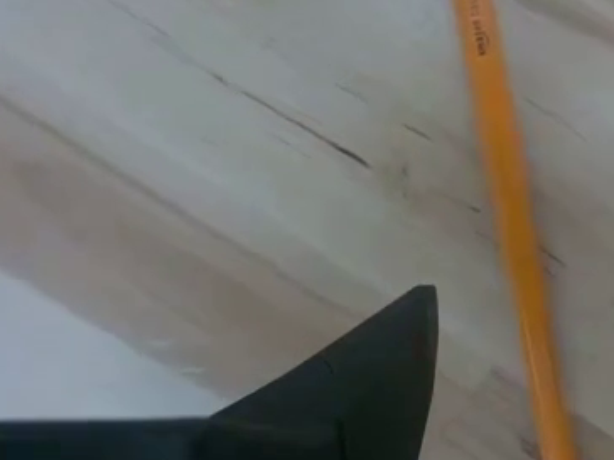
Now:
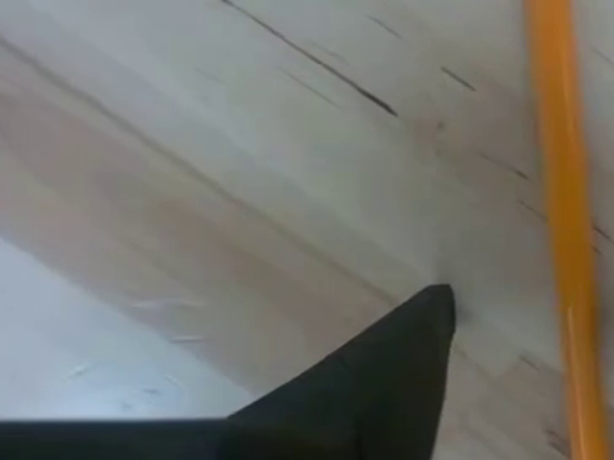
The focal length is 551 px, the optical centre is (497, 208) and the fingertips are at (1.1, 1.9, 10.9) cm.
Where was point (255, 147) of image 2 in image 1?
[250, 200]
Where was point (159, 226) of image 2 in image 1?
[170, 274]
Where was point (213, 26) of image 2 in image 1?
[209, 100]
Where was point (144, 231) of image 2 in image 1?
[157, 279]
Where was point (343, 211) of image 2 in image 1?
[328, 251]
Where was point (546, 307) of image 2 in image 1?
[508, 324]
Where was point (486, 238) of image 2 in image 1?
[451, 266]
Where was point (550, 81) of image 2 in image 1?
[491, 127]
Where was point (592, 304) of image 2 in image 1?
[549, 320]
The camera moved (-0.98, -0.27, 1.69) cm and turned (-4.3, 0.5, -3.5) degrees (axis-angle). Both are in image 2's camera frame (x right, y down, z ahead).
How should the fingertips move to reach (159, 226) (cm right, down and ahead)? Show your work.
Same point in image 1: (170, 274)
Lens distortion: small, but the parallax is too slight for a reliable depth
Depth ≈ 10.7 cm
Right of the camera = (x - centre x) × depth / focal length = (159 - 497) × 10.7 / 551 = -6.6 cm
Down from the camera = (y - centre y) × depth / focal length = (226 - 208) × 10.7 / 551 = 0.3 cm
From the fingertips = (right, down, depth) - fingertips = (-6.6, 0.3, 10.7) - (1.1, 1.9, 10.9) = (-7.7, -1.6, -0.2) cm
Would closing now pinch that exact spot? no
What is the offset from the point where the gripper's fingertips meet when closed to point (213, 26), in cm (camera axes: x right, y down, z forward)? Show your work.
Same point in image 1: (209, 100)
Lens distortion: small, but the parallax is too slight for a reliable depth
Depth ≈ 9.6 cm
Right of the camera = (x - centre x) × depth / focal length = (213 - 497) × 9.6 / 551 = -4.9 cm
Down from the camera = (y - centre y) × depth / focal length = (26 - 208) × 9.6 / 551 = -3.2 cm
From the fingertips = (right, down, depth) - fingertips = (-4.9, -3.2, 9.6) - (1.1, 1.9, 10.9) = (-6.0, -5.1, -1.3) cm
Would closing now pinch that exact spot? no
